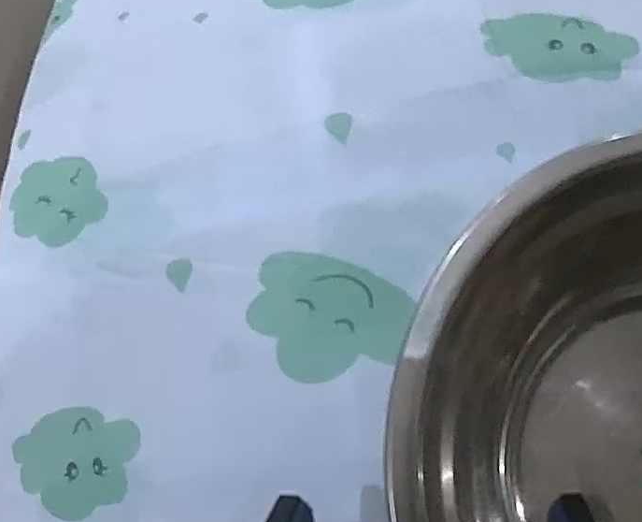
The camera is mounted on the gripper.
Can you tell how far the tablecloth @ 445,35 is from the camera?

23.6 centimeters

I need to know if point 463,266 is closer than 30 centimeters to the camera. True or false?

True

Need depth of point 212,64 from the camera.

26.2 centimeters

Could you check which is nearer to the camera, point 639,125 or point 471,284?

Point 471,284

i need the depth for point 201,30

27.4 centimeters

